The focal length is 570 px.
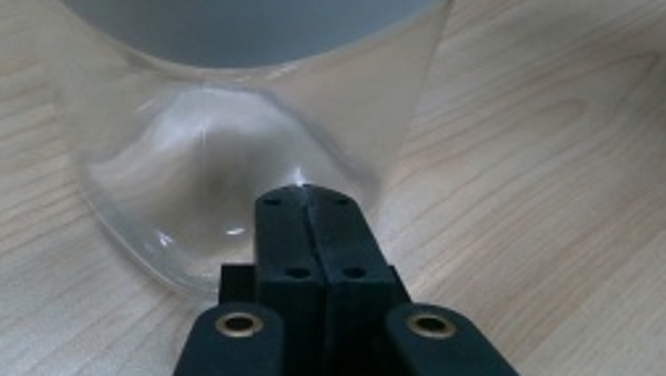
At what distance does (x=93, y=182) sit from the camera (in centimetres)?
14.5

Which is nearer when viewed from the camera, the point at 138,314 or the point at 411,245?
the point at 138,314

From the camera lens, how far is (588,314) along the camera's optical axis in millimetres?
145

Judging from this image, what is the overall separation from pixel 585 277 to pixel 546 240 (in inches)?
0.51

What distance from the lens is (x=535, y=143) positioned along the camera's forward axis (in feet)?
0.602

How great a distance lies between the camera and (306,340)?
0.080 metres

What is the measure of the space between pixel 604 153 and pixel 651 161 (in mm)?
14

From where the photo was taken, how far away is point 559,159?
180mm

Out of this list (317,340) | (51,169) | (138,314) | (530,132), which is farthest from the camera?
(530,132)

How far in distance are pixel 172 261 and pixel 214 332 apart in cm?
5.9

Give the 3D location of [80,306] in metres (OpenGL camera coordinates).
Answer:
(-0.057, -0.027, -0.121)

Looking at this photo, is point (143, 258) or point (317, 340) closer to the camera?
point (317, 340)

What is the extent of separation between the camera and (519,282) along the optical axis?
14.8cm

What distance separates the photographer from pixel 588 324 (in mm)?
143

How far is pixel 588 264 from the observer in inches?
6.12

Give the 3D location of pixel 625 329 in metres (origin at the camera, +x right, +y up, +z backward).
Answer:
(0.068, -0.034, -0.144)

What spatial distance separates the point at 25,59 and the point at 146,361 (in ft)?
0.374

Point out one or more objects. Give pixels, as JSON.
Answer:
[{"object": "clear glass jar", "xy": [214, 174]}]
